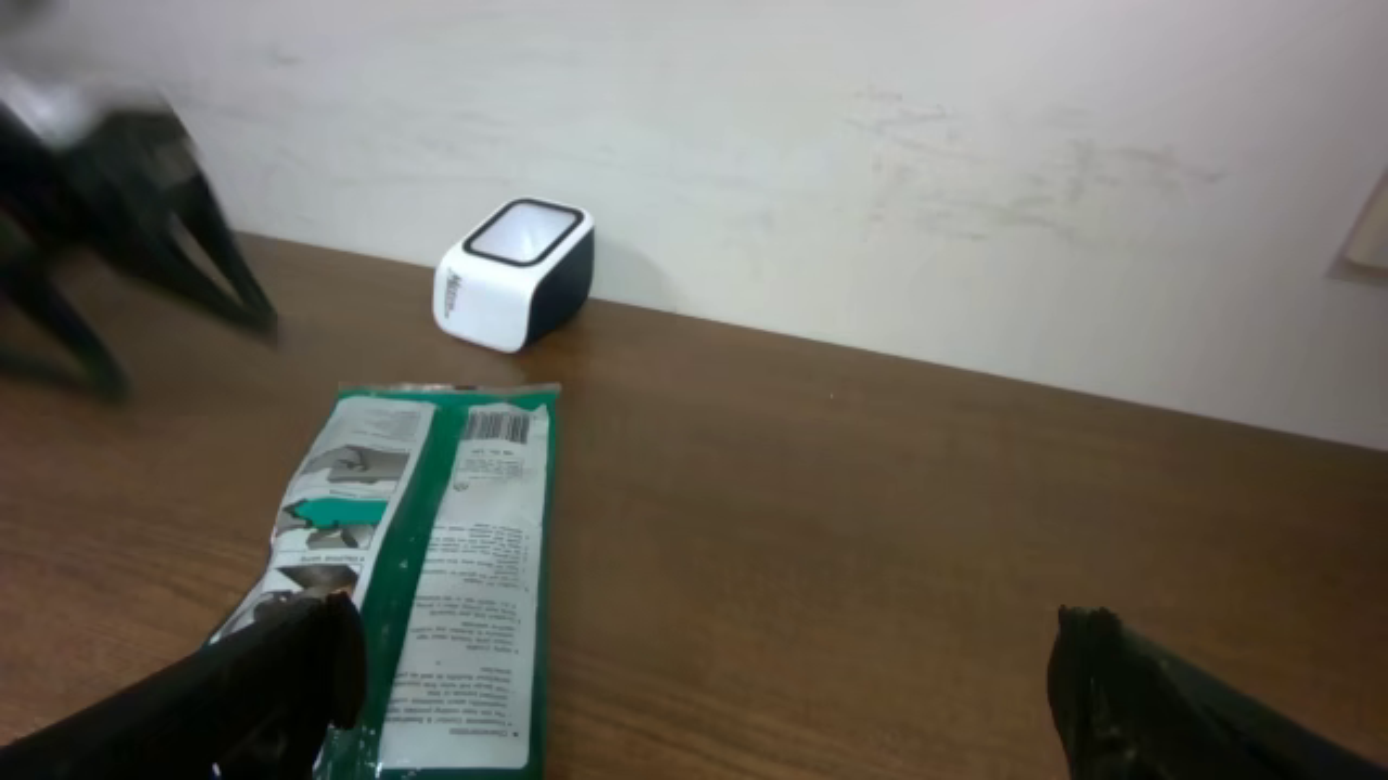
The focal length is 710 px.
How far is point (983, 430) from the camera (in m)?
0.51
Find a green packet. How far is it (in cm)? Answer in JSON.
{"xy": [413, 521], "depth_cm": 33.4}
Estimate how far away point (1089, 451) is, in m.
0.50
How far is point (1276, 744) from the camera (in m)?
0.06
